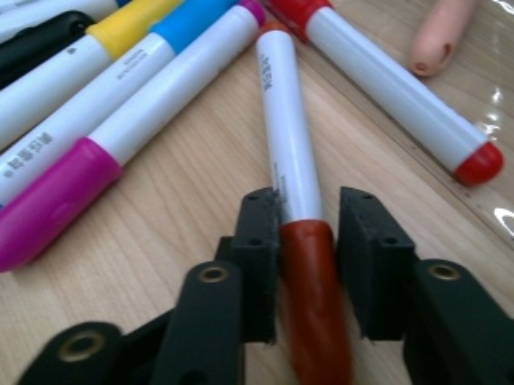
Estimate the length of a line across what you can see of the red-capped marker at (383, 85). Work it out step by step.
Real span ≈ 1.5 cm
Opposite edges: (372, 98), (400, 66)
Span in pixels = √((400 - 372)² + (98 - 66)²) = 43 px
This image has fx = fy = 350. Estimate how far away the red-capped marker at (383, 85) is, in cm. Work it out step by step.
Distance from the camera = focal length × real span / span in pixels = 350 × 1.5 / 43 = 12.2 cm
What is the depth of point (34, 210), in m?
0.102
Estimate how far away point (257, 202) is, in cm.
8.7
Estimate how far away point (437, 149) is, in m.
0.119
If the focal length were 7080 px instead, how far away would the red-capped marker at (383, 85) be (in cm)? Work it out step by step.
Distance from the camera = focal length × real span / span in pixels = 7080 × 1.5 / 43 = 247.0 cm
